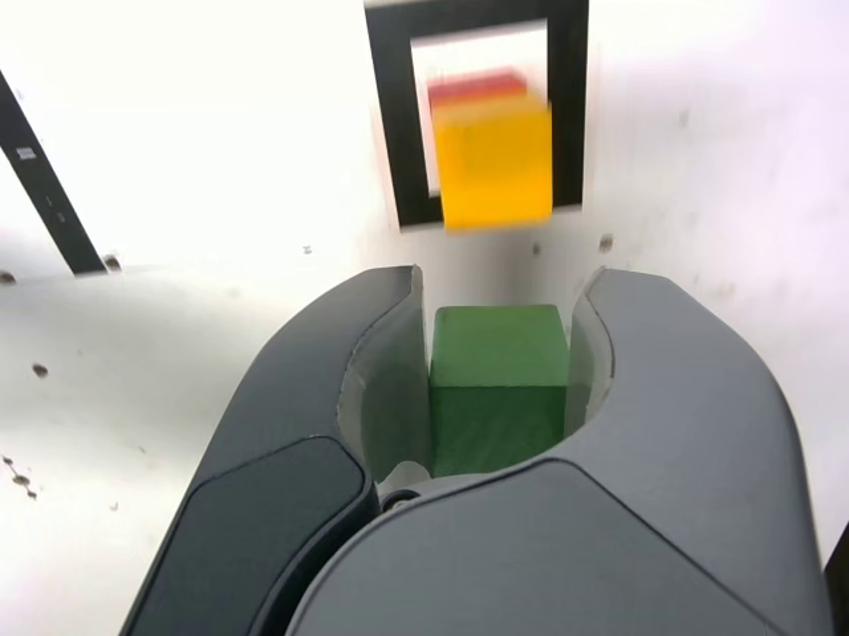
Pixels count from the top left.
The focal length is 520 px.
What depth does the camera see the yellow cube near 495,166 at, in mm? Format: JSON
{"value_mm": 181}
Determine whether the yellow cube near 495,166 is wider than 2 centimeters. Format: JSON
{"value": true}
